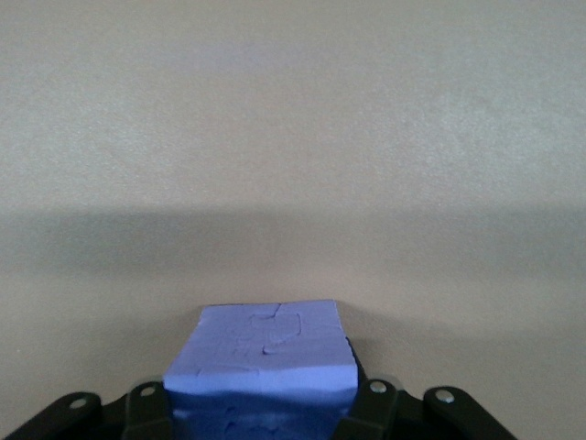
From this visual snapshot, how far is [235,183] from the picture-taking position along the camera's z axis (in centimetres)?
16.2

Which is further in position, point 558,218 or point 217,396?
point 558,218

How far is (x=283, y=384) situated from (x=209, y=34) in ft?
0.474

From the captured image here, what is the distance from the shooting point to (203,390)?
109 mm

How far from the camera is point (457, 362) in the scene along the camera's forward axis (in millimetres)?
167

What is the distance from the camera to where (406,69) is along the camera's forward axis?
15.3 cm

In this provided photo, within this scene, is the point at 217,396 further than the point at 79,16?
No

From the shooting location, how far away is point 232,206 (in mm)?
163

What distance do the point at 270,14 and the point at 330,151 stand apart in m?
0.065

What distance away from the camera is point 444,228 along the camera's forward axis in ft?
0.524

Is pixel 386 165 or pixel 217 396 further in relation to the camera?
pixel 386 165

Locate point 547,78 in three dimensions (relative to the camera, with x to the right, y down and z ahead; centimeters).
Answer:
(10.8, -6.1, 15.0)

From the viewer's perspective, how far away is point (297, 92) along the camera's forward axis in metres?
0.156

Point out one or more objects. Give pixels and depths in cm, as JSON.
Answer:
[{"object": "creased purple cube", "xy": [260, 362], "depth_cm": 11.5}]

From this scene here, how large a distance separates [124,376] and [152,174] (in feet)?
0.333

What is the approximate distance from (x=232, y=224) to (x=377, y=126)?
79mm

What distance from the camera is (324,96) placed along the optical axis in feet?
0.511

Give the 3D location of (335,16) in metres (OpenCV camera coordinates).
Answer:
(0.017, -0.088, 0.152)
